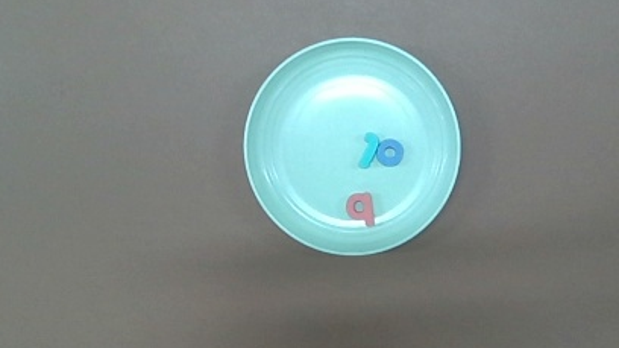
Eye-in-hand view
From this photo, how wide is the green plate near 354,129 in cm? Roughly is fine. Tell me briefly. 20cm, roughly.
